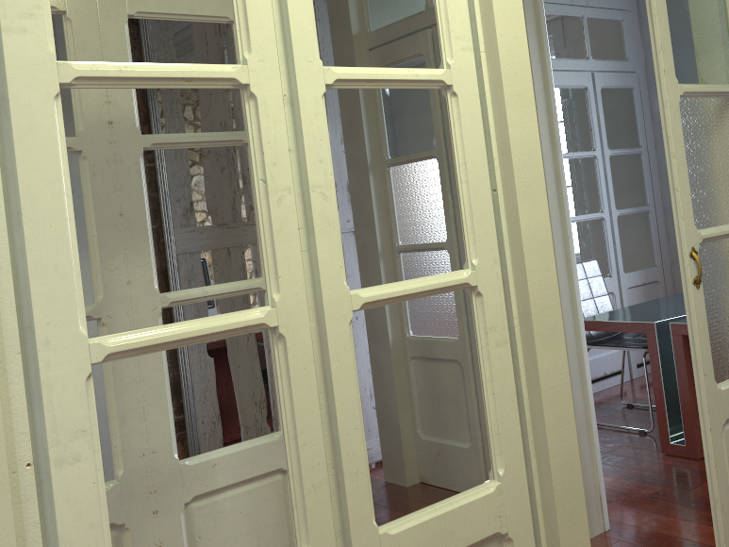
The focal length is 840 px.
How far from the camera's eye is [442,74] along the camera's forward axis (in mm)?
1761

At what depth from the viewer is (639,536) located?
3298mm

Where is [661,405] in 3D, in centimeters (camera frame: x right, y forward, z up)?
(146, 418, -64)

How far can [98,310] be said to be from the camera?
2173mm

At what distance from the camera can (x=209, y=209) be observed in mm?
4060

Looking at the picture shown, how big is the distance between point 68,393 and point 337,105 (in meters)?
3.45

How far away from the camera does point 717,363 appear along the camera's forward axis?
2.47 meters

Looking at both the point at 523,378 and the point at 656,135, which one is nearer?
the point at 523,378

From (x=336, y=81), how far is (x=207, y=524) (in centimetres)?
136

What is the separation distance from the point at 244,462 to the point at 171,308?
164cm

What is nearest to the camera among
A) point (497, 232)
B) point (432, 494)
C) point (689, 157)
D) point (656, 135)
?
point (497, 232)

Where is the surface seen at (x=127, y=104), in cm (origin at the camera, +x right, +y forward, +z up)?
(-64, 222, 46)

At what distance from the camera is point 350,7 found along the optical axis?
4.07 meters

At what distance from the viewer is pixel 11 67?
1230mm

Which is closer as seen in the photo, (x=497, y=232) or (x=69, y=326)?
(x=69, y=326)

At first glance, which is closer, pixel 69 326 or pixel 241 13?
pixel 69 326

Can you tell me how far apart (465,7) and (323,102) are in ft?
1.51

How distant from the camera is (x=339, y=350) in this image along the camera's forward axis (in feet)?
5.20

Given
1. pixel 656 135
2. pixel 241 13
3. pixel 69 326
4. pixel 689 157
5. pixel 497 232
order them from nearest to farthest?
pixel 69 326 → pixel 241 13 → pixel 497 232 → pixel 689 157 → pixel 656 135

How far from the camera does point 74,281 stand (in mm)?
1293

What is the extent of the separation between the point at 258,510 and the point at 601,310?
320 centimetres

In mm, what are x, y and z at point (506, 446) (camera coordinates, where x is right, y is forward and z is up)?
(308, 1846, -372)

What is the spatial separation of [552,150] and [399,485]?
1.91 meters
